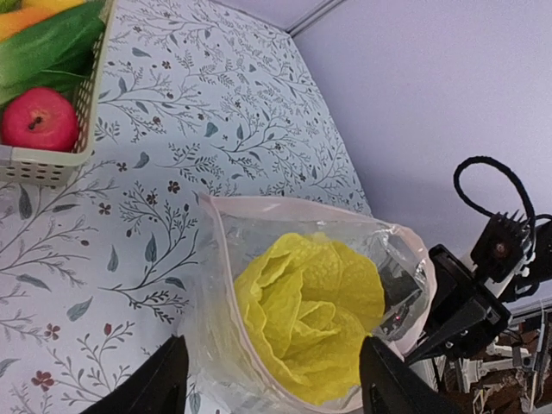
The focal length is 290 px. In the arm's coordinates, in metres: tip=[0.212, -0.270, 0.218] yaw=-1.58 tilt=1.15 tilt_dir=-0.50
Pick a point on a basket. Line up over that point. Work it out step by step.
Basket: at (26, 170)
Where the gripper would land: (105, 334)
Error right in the image ≈ -0.112 m
Error up in the image ≈ 0.113 m
Image right, in the arm's axes = (cos(yaw), sin(yaw)) = (cos(-1.58), sin(-1.58)) = (-0.009, -1.000)
Image up, in the arm's axes = (-sin(yaw), cos(yaw)) = (1.000, -0.009)
Move = error right × image right + error up × image up = -0.112 × (-0.009, -1.000) + 0.113 × (1.000, -0.009) = (0.114, 0.111) m
Target = tip + move = (0.212, -0.270) + (0.114, 0.111) = (0.326, -0.159) m
Distance to move = √(0.114² + 0.111²) = 0.159 m
Lined up to begin with (within 0.02 m)? 0.159 ≥ 0.02, so no
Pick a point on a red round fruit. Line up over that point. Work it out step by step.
Red round fruit: at (39, 121)
Where the gripper would land: (105, 334)
Error right in the image ≈ -0.116 m
Error up in the image ≈ 0.144 m
Image right, in the arm's axes = (cos(yaw), sin(yaw)) = (cos(-1.58), sin(-1.58)) = (-0.009, -1.000)
Image up, in the arm's axes = (-sin(yaw), cos(yaw)) = (1.000, -0.009)
Move = error right × image right + error up × image up = -0.116 × (-0.009, -1.000) + 0.144 × (1.000, -0.009) = (0.145, 0.115) m
Target = tip + move = (0.212, -0.270) + (0.145, 0.115) = (0.357, -0.155) m
Distance to move = √(0.145² + 0.115²) = 0.185 m
Lined up to begin with (within 0.02 m)? 0.185 ≥ 0.02, so no
